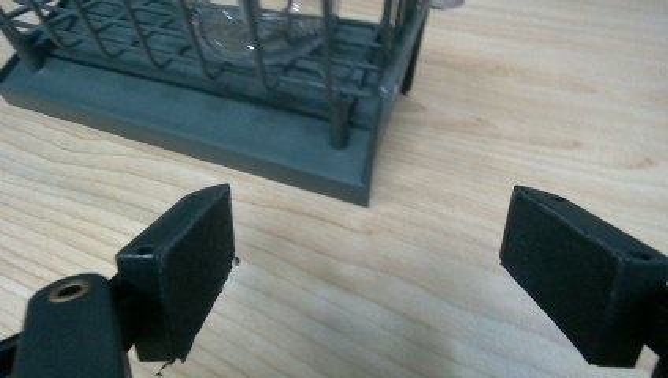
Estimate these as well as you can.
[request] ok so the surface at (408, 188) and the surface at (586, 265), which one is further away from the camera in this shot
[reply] My answer is the surface at (408, 188).
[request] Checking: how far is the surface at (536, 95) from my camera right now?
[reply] It's about 211 mm away.
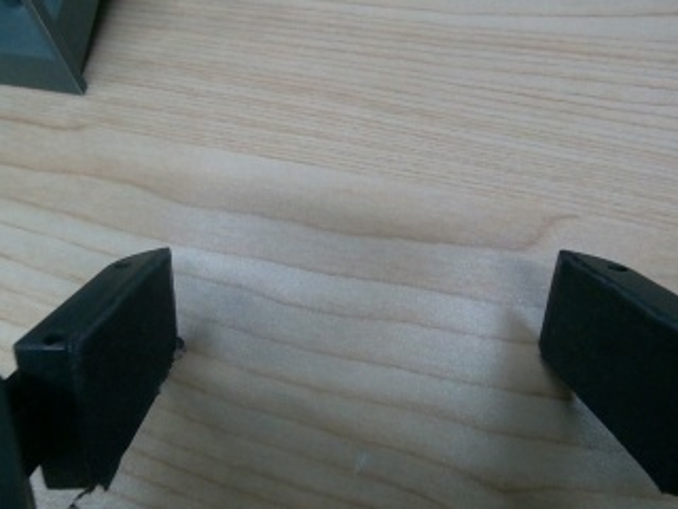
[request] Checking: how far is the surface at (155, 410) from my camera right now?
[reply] It's about 96 mm away.
